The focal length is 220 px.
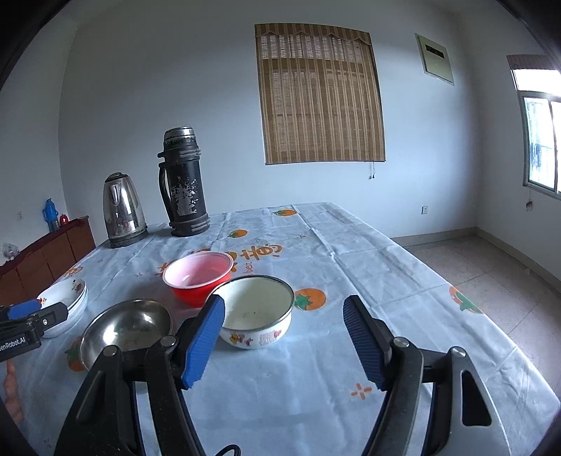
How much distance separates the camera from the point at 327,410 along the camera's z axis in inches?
5.84

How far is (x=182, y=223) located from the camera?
602mm

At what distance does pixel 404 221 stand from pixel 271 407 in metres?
2.44

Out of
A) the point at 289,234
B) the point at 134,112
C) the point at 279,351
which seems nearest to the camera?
the point at 279,351

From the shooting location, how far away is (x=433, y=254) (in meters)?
1.96

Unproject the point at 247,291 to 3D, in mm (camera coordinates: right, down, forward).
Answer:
(-49, 69, 290)

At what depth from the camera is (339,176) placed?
6.270 feet

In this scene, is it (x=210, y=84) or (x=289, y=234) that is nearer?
(x=289, y=234)

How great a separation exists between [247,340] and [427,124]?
104.83 inches

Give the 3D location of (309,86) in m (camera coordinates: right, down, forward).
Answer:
(0.238, -1.418, 1.586)

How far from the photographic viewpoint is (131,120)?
1456mm

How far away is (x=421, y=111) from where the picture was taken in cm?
168.4

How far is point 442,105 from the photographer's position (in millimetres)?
1643

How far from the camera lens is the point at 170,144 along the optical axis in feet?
1.70

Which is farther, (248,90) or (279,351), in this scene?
(248,90)

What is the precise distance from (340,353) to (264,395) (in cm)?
9.5

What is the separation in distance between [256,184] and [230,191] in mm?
235

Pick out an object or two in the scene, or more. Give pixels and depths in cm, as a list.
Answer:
- tall black thermos [184,182]: 56.4 cm
- steel kettle [122,210]: 56.8 cm
- steel bowl [126,326]: 20.5 cm
- red plastic bowl [197,275]: 35.8 cm
- white enamel bowl [257,312]: 29.1 cm
- table [350,266]: 38.7 cm
